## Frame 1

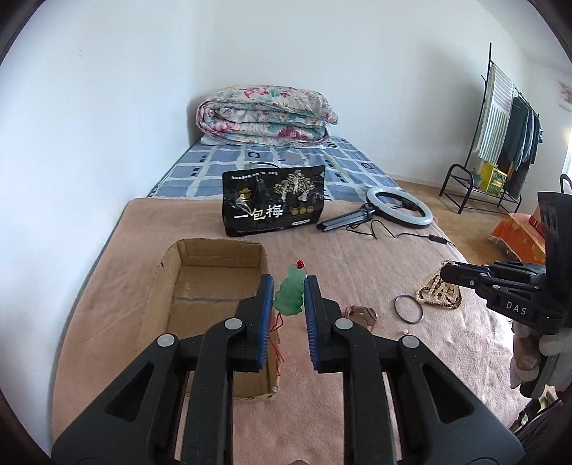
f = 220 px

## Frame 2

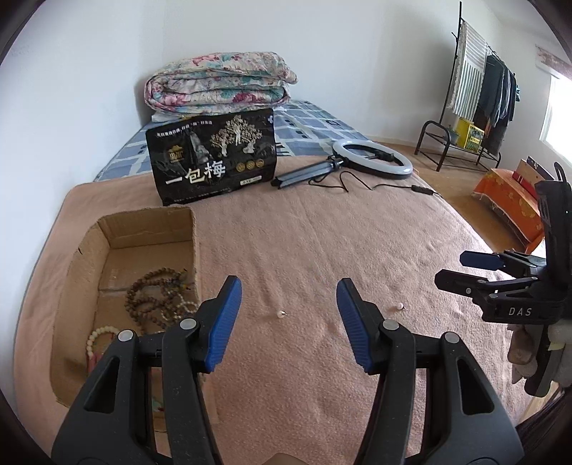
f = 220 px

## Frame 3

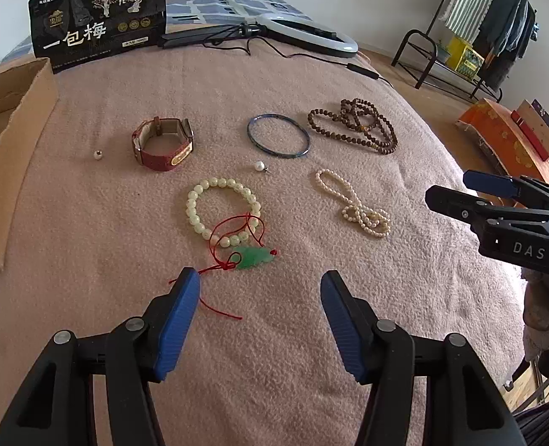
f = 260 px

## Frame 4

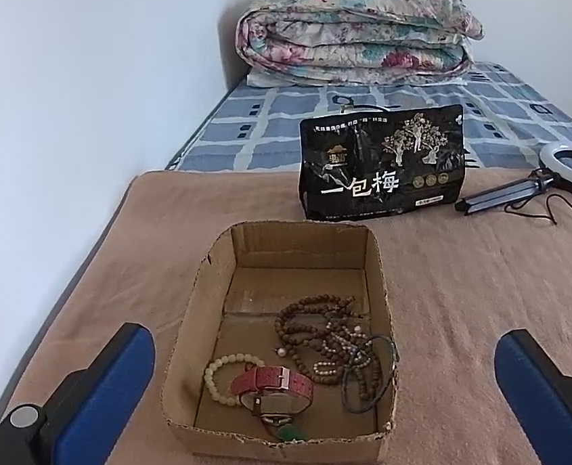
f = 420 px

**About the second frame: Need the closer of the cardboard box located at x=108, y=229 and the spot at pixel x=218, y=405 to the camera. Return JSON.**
{"answer": "spot at pixel x=218, y=405"}

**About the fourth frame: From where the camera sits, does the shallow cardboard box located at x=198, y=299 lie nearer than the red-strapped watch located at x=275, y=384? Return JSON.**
{"answer": false}

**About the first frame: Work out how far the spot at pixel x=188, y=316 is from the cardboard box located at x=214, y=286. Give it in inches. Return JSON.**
{"answer_in": 2.9}

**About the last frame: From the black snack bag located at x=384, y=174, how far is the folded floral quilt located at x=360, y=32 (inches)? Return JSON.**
{"answer_in": 29.7}

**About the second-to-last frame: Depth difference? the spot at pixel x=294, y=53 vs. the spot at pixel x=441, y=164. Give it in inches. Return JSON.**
{"answer_in": 3.2}

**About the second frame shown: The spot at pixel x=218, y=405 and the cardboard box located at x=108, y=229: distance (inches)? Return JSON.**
{"answer_in": 11.0}

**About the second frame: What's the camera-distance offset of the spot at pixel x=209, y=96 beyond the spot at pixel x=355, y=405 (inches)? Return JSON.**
{"answer_in": 27.8}

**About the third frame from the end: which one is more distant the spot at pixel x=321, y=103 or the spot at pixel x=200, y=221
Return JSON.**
{"answer": "spot at pixel x=321, y=103"}

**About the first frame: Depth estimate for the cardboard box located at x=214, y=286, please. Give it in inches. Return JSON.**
{"answer_in": 14.1}

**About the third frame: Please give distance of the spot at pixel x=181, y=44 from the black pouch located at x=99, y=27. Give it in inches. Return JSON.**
{"answer_in": 5.9}

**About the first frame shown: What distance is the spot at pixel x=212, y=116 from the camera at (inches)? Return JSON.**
{"answer_in": 38.2}

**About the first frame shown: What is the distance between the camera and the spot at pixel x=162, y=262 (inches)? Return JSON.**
{"answer_in": 12.2}

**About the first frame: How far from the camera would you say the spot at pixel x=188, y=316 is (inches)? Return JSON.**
{"answer_in": 11.9}

